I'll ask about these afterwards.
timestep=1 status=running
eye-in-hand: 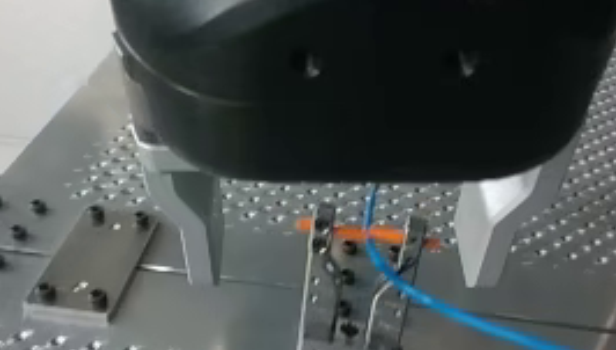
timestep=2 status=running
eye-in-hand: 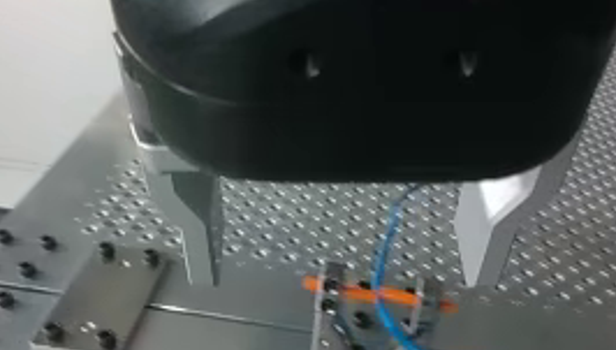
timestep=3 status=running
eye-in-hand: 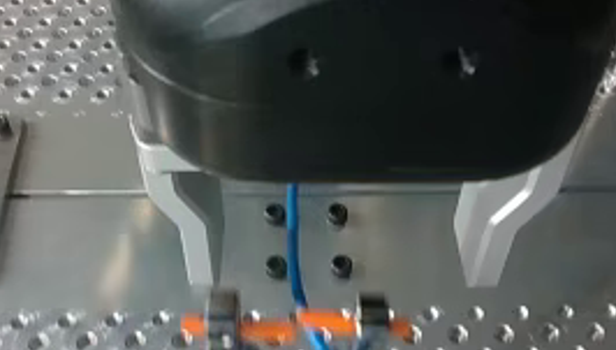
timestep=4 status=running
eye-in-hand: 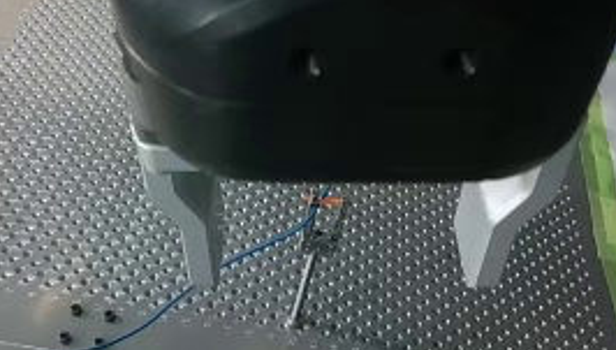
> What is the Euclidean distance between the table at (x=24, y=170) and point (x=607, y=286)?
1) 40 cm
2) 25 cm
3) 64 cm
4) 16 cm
3
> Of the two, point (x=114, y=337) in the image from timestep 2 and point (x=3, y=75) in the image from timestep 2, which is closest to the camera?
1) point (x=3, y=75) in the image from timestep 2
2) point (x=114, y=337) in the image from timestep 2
2
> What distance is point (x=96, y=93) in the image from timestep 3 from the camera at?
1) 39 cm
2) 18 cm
1
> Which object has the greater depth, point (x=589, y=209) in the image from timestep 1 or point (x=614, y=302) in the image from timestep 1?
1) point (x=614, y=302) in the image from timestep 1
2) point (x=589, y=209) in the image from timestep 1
2
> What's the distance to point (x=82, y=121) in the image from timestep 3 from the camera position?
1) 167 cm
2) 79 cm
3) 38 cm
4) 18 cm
3
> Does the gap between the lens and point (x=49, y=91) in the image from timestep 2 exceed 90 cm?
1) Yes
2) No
1
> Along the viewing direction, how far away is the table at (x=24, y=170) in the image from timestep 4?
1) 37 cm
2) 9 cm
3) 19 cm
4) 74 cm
4
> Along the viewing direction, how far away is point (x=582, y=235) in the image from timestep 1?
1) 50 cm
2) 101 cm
1
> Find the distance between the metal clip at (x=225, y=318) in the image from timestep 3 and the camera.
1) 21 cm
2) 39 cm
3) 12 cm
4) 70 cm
3
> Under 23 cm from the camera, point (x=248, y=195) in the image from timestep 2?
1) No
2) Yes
1
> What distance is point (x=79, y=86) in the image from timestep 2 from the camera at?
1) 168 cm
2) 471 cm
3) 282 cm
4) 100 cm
1
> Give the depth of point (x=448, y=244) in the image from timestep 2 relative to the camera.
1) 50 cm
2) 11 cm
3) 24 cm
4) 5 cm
1
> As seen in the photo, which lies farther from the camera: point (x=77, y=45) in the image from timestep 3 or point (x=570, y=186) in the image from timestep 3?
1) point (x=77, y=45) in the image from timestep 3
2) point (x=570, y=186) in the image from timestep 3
1
